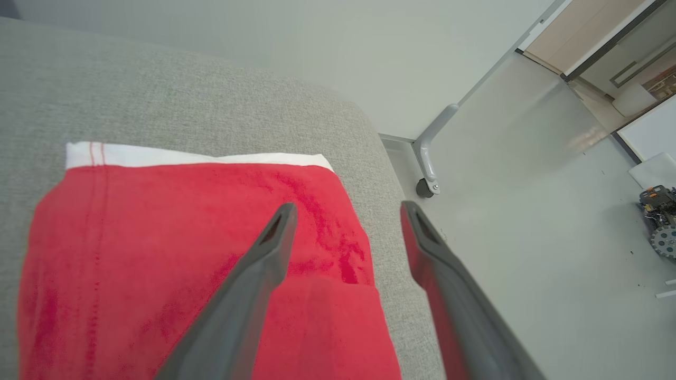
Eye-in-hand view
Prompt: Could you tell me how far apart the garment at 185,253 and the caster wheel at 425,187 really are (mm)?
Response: 835 mm.

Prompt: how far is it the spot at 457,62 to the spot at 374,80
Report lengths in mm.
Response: 209 mm.

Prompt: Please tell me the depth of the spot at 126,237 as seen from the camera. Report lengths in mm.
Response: 114 mm.

